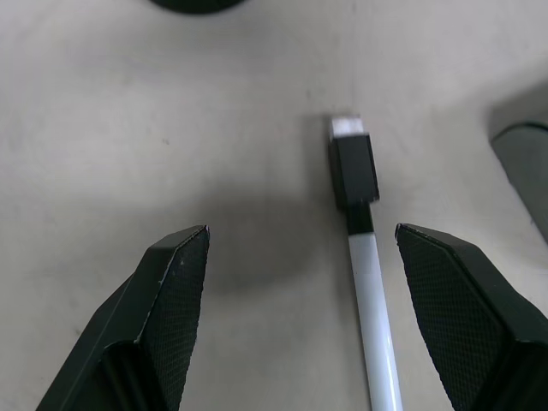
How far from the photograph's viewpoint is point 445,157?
13.3 cm

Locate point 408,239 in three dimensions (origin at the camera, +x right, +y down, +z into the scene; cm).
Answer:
(3.8, 0.9, 9.6)

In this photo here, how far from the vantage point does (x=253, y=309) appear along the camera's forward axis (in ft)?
0.380

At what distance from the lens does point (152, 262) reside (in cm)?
7.3

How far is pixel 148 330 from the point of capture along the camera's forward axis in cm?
6.0

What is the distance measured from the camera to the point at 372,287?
0.379ft

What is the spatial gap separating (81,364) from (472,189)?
0.457ft

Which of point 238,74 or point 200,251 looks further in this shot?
point 238,74

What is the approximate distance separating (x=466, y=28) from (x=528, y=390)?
14.0cm

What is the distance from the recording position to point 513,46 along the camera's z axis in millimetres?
141

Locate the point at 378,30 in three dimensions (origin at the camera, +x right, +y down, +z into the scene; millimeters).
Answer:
(42, -72, 135)

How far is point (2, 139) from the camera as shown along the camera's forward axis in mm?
115

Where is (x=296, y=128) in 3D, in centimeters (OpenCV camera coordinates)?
(0.8, -3.0, 12.7)

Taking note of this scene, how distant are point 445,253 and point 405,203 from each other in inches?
2.18

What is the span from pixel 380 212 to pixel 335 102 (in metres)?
0.046

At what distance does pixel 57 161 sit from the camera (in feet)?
0.379

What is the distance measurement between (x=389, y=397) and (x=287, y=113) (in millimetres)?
106

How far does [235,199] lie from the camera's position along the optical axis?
0.121 m

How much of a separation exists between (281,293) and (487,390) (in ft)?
0.223

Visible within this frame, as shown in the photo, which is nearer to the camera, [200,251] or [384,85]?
[200,251]
